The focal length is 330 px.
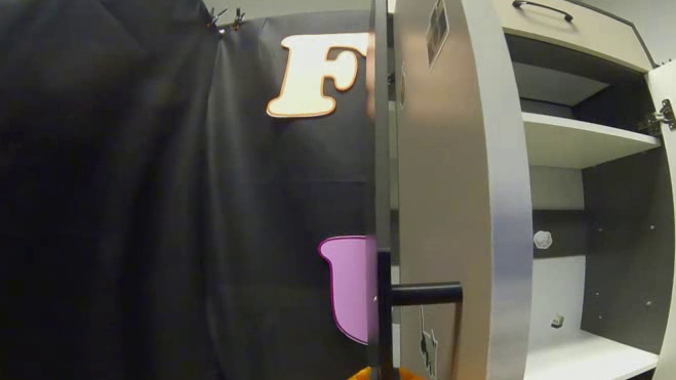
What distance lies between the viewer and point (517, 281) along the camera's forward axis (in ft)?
0.292

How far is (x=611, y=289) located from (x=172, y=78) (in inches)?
19.73

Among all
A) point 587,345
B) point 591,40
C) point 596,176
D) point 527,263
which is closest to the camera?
point 527,263

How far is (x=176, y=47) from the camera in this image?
0.962 ft

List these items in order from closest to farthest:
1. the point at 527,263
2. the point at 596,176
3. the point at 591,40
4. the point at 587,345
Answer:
the point at 527,263 < the point at 591,40 < the point at 587,345 < the point at 596,176

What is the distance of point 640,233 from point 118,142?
0.455 meters

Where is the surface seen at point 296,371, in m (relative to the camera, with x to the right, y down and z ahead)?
(-0.053, 0.224, 0.310)

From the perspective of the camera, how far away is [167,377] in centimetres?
24.3

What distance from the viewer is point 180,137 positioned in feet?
1.011

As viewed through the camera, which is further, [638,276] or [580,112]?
[580,112]

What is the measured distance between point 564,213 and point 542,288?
9.2cm

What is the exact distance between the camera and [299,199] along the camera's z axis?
338 millimetres

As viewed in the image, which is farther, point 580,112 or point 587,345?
point 580,112

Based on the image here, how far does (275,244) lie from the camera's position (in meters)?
0.331

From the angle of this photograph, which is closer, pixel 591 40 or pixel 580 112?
pixel 591 40

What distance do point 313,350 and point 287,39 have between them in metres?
0.416

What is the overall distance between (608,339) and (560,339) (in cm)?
5.4

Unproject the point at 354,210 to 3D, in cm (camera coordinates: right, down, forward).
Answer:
(1.7, 2.4, 33.4)

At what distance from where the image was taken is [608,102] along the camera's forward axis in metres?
0.226

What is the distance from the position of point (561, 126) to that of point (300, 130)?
0.836 ft

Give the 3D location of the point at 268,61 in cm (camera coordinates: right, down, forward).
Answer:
(-8.8, -17.7, 36.6)

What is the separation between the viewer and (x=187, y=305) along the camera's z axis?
0.952 ft

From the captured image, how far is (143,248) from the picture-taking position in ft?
0.839
